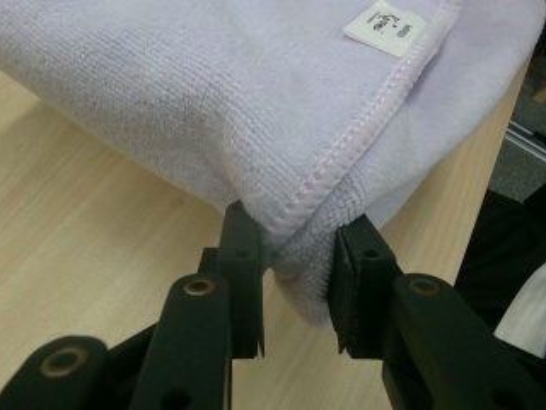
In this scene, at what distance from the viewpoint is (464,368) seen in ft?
0.173

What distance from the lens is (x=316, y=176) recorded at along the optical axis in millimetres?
88

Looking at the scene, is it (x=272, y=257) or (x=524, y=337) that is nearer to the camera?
(x=272, y=257)

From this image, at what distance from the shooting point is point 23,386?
0.049 m

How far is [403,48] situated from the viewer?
12.7cm

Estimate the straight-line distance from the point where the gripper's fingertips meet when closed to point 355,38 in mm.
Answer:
73

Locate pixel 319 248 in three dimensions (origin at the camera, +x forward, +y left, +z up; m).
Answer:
(0.092, -0.011, -0.011)

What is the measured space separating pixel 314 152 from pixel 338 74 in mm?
35

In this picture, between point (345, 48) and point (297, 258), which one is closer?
point (297, 258)

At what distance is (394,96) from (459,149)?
0.566 feet

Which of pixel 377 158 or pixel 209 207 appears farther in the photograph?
pixel 209 207

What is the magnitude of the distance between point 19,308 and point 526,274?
1.084 ft

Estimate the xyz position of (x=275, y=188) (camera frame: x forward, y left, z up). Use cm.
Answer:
(8.9, -0.1, 0.4)

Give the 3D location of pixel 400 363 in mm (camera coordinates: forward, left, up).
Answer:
(73, -25, -31)

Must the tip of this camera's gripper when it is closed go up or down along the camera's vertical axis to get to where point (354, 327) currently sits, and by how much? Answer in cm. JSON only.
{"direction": "down", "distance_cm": 1.9}

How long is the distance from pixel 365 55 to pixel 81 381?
0.387 feet

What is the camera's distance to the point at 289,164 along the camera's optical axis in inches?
3.53

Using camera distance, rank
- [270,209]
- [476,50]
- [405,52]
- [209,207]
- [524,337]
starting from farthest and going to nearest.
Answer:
[524,337] → [209,207] → [476,50] → [405,52] → [270,209]

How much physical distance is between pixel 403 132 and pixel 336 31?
0.185 ft

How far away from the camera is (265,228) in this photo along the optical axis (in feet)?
0.296

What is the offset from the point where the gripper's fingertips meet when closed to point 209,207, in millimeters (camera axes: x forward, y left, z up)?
(82, 38, 6)

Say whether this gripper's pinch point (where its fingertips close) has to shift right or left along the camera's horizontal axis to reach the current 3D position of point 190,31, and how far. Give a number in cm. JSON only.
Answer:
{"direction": "left", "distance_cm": 2.7}

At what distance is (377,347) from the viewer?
8.2 centimetres

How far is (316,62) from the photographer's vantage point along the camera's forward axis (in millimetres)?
116

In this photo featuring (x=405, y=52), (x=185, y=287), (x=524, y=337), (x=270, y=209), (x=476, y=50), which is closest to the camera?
(x=185, y=287)

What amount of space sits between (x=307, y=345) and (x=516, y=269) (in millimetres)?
198

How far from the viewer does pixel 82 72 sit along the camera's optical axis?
0.096 meters
